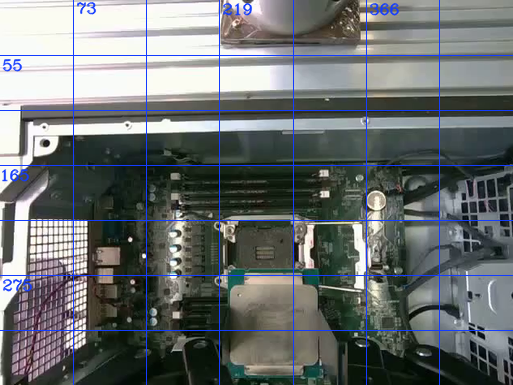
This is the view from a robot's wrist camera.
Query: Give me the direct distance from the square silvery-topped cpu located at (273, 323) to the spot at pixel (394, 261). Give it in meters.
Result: Just about 0.214 meters.
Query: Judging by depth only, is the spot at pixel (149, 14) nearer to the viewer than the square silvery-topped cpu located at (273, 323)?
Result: no
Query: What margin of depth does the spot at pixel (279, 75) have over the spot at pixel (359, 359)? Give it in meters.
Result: It's 0.268 meters farther away.
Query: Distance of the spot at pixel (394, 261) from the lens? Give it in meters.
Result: Close to 0.324 meters.
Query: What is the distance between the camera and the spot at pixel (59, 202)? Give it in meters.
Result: 0.242 meters, roughly.
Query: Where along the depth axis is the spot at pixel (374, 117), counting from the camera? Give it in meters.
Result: Estimated at 0.186 meters.
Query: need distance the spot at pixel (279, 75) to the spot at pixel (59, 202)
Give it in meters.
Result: Somewhere around 0.259 meters.
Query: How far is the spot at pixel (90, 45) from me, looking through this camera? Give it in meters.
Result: I'd say 0.376 meters.
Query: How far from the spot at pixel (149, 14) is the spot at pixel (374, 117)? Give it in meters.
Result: Around 0.321 meters.
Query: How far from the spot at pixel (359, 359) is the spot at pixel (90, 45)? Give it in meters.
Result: Best guess: 0.423 meters.
